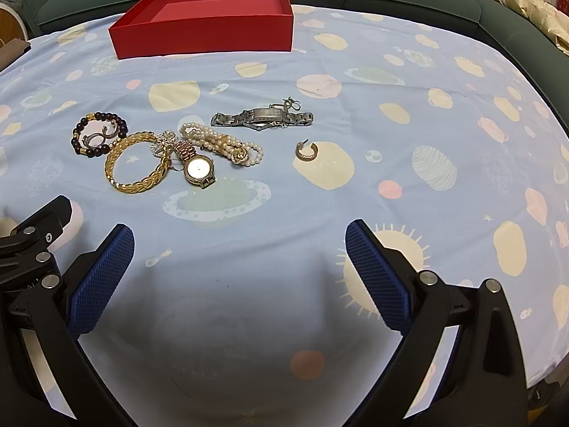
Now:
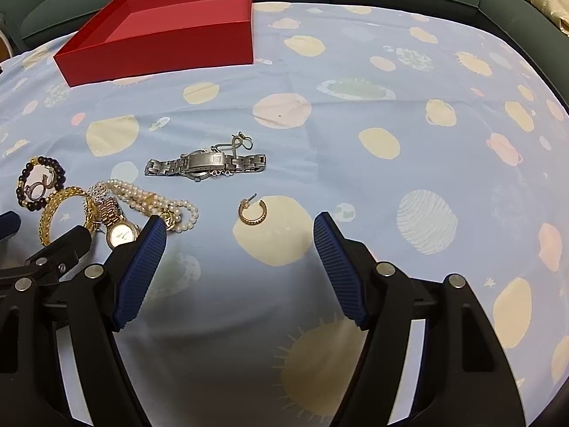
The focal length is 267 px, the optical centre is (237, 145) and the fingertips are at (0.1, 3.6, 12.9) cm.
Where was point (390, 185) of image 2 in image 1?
[405, 141]
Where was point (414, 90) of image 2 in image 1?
[419, 80]
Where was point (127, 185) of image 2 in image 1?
[203, 127]
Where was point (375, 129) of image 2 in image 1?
[391, 104]
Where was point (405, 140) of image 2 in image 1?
[414, 114]
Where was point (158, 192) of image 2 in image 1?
[229, 134]
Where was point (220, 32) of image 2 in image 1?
[265, 22]
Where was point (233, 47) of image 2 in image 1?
[276, 36]
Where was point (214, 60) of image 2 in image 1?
[258, 45]
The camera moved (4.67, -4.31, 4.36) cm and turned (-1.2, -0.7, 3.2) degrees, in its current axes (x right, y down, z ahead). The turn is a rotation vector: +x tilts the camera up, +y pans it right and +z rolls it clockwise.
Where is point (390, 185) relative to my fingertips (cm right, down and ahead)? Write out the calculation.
Same point in image 1: (405, 141)
Lens distortion: too large to triangulate
Estimated depth ≈ 15.6 cm
Right of the camera ≈ 10.2 cm
Down from the camera ≈ 2.7 cm
From the fingertips = (right, down, depth) - fingertips = (10.2, 2.7, 15.6) - (0.1, 3.6, 12.9) = (10.1, -0.9, 2.7) cm
Between the fingers? no
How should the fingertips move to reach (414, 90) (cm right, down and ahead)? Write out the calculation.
Same point in image 1: (419, 80)
Lens distortion: too large to triangulate
Estimated depth ≈ 21.5 cm
Right of the camera ≈ 17.3 cm
Down from the camera ≈ -5.4 cm
From the fingertips = (right, down, depth) - fingertips = (17.3, -5.4, 21.5) - (0.1, 3.6, 12.9) = (17.2, -9.0, 8.6) cm
Between the fingers? no
